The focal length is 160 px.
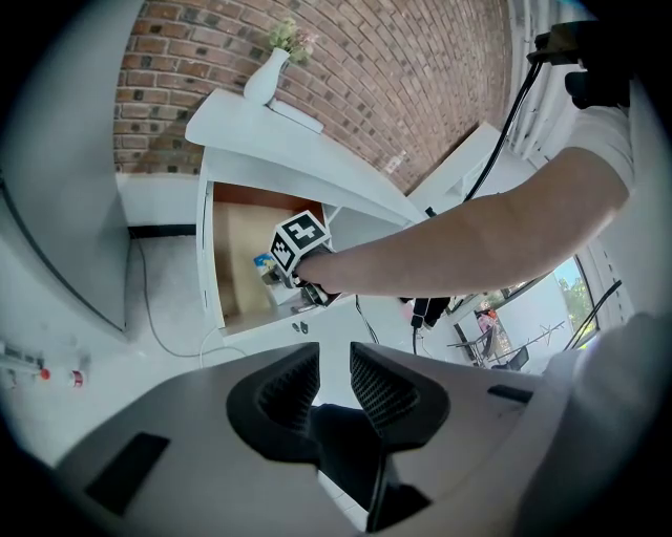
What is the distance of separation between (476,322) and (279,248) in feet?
13.523

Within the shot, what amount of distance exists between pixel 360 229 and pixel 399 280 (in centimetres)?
92.6

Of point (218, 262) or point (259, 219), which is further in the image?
point (259, 219)

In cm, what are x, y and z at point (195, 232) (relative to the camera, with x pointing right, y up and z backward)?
(-86.8, 20.0, -76.1)

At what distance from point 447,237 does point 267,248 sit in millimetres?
404

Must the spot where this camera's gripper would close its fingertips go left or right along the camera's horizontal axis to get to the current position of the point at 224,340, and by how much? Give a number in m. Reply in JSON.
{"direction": "left", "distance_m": 0.174}

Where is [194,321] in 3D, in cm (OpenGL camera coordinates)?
(-66.9, -26.4, -56.3)

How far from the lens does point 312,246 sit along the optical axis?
0.229 metres

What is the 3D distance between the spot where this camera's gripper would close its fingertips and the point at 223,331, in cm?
22.4

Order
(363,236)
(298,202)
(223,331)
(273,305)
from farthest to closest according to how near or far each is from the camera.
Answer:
1. (363,236)
2. (298,202)
3. (273,305)
4. (223,331)

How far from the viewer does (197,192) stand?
202 mm

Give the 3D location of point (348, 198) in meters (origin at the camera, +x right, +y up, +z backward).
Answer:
(0.024, 0.166, -0.376)

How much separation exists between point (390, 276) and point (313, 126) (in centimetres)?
71.9

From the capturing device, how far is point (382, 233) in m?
0.942

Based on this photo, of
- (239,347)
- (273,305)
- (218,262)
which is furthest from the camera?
(239,347)

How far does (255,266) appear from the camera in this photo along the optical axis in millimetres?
372

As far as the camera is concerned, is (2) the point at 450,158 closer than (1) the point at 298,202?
No

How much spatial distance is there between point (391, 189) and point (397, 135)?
56.5cm

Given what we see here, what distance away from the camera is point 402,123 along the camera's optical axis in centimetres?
87.5

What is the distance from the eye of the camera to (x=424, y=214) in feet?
5.519

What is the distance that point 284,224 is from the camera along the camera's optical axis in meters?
0.232

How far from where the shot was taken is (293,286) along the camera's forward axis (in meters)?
0.270

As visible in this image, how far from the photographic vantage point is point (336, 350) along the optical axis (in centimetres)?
96.3

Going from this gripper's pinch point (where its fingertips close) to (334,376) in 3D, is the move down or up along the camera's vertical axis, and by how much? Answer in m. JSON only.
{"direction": "down", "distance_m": 0.631}

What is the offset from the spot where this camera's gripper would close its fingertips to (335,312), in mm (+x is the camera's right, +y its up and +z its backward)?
(-30, -296, -1034)

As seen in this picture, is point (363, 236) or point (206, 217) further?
point (363, 236)

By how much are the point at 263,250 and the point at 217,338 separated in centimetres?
56.1
